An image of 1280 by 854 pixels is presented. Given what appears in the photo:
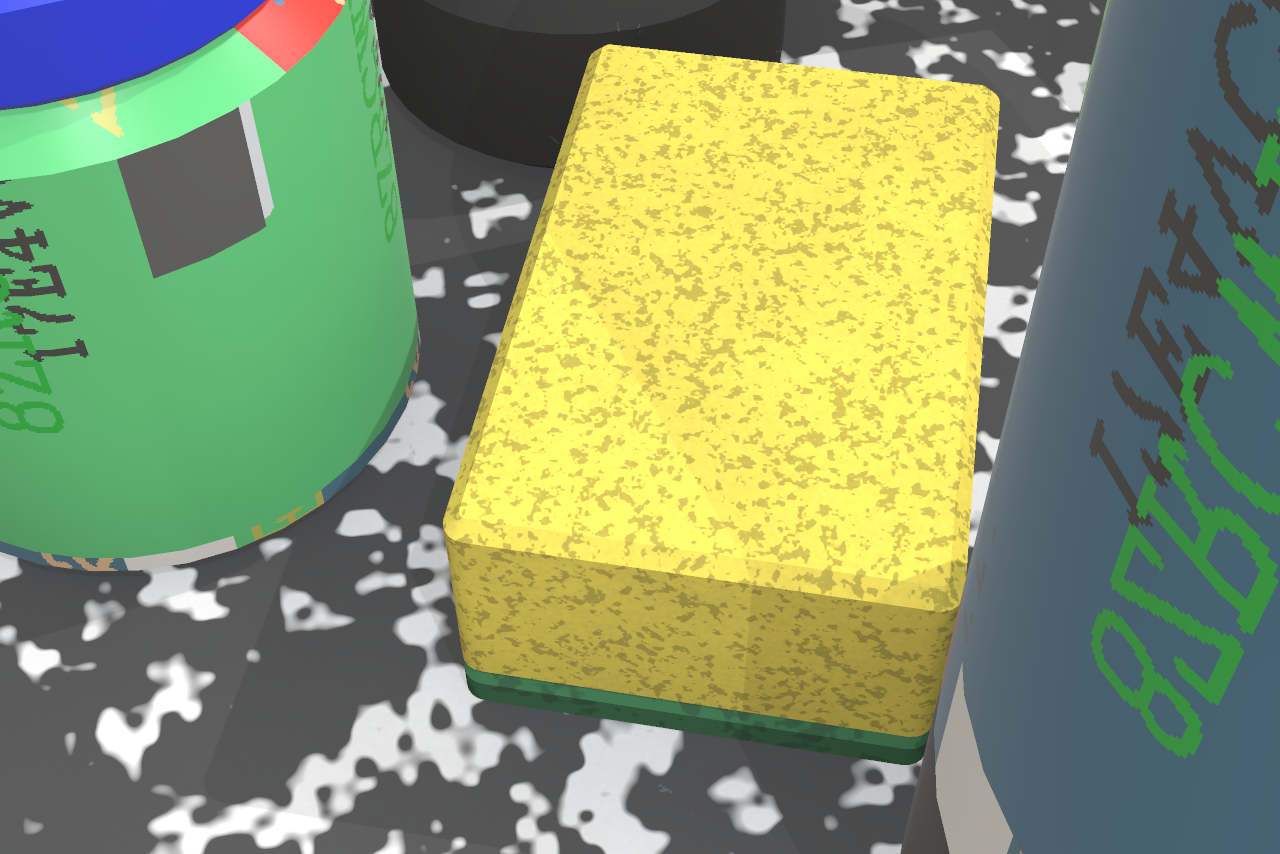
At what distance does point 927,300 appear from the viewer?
219mm

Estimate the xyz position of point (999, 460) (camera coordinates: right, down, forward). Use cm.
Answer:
(3.0, 0.3, 14.5)

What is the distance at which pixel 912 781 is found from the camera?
0.22 metres

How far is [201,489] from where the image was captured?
22.2cm

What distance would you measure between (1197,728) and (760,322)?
110 millimetres

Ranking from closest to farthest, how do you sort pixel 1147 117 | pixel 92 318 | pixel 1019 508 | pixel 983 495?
pixel 1147 117 → pixel 1019 508 → pixel 92 318 → pixel 983 495

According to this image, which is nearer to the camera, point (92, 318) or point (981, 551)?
point (981, 551)

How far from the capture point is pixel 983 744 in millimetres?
151

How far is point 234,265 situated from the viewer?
0.20 metres

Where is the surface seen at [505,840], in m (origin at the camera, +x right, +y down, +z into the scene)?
(-0.017, 0.051, 0.212)

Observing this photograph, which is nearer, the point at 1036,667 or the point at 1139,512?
the point at 1139,512

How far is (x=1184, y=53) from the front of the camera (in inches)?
3.70

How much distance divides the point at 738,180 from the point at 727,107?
1.5 cm

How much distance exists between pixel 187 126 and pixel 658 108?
0.262 ft

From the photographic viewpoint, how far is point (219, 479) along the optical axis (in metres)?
0.22

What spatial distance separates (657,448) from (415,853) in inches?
2.29

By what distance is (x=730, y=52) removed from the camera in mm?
280
